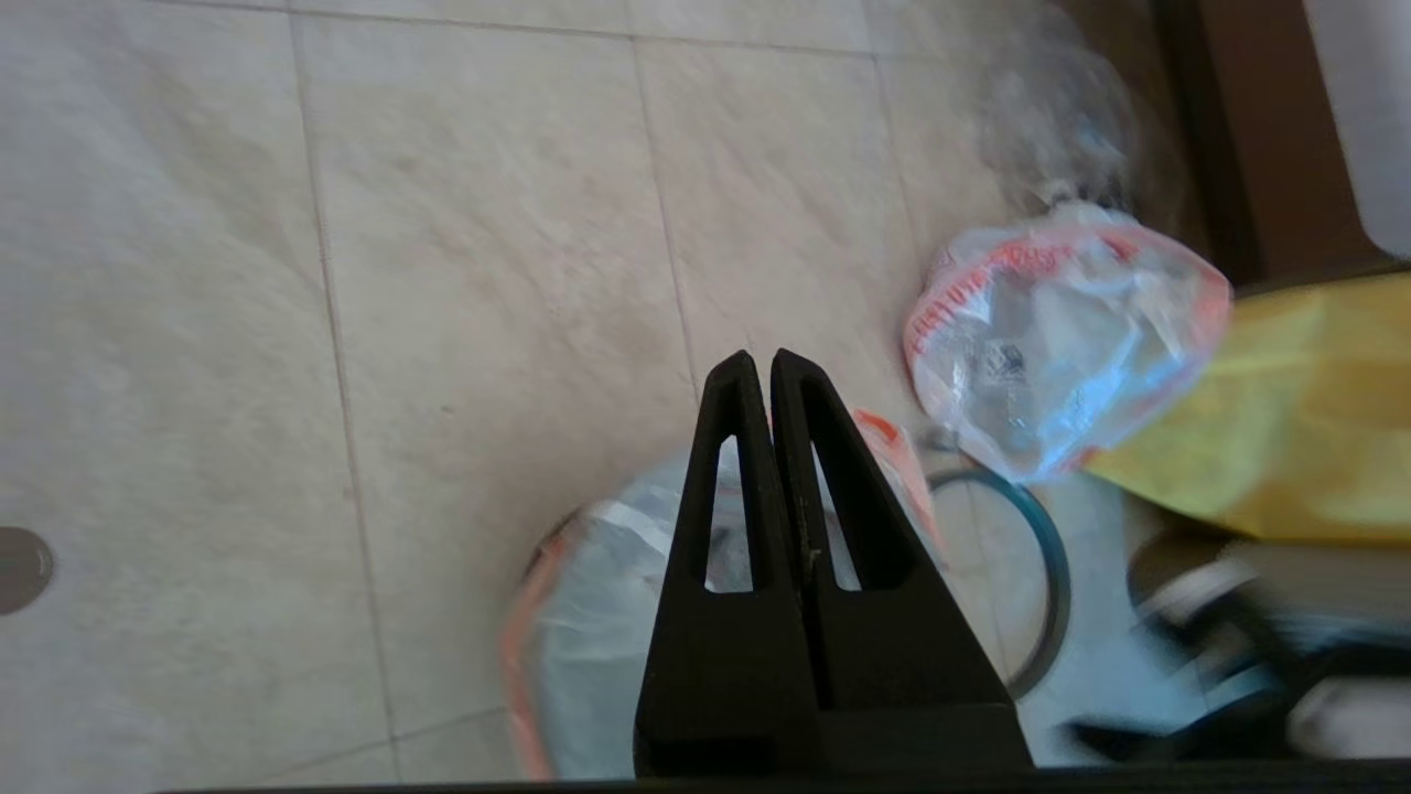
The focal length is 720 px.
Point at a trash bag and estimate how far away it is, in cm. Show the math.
Position in the image: (1065, 326)
Opposite edges: (976, 458), (1132, 218)
Span in pixels = √((1132 - 976)² + (458 - 218)²) = 286 px
True span ≈ 27.4 cm
Depth = focal length · true span / span in pixels = 720 · 27.4 / 286 = 69.0 cm
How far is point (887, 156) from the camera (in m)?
0.83
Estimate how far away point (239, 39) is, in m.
0.59
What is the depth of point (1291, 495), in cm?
68.4
